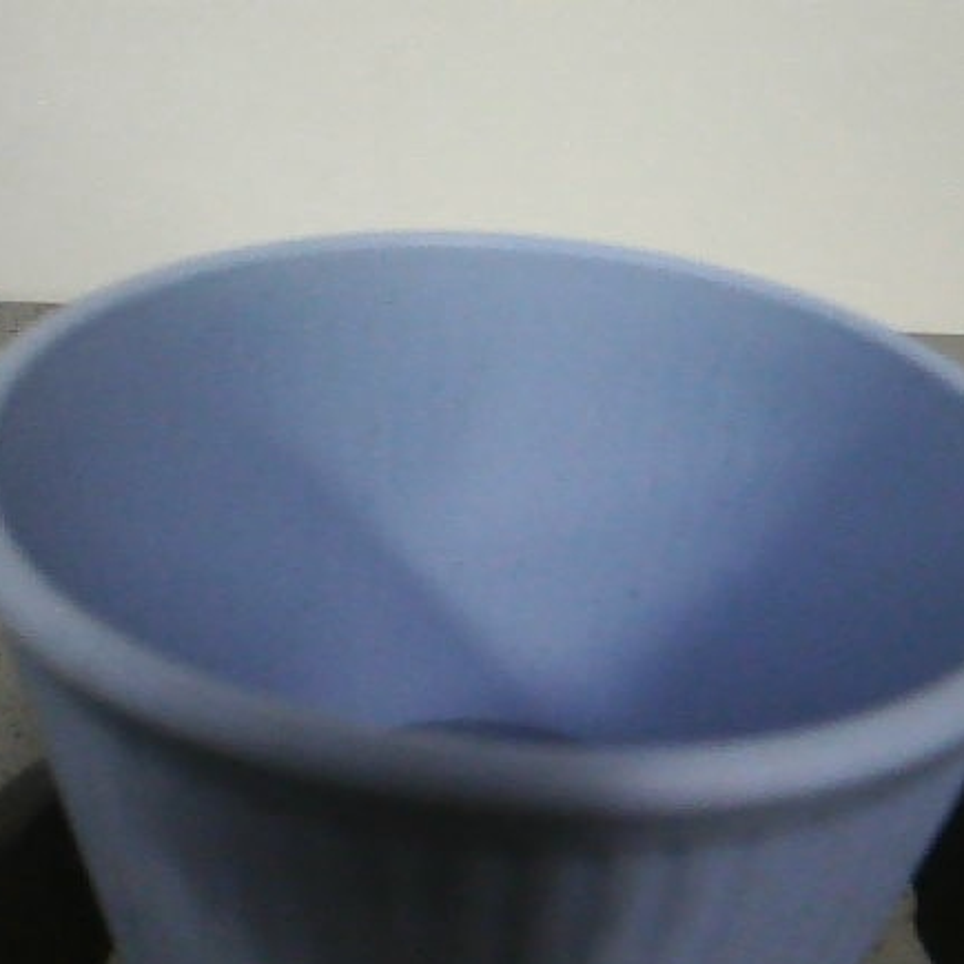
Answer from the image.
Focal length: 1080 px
Along the gripper's pointing direction, would the pale blue ribbed cup lie beyond a 3.9 centimetres advance?
A) No B) Yes
A) No
Report the pale blue ribbed cup's offset above or below the gripper's aim line in the gripper's own frame. (in cm)
1.2 centimetres up
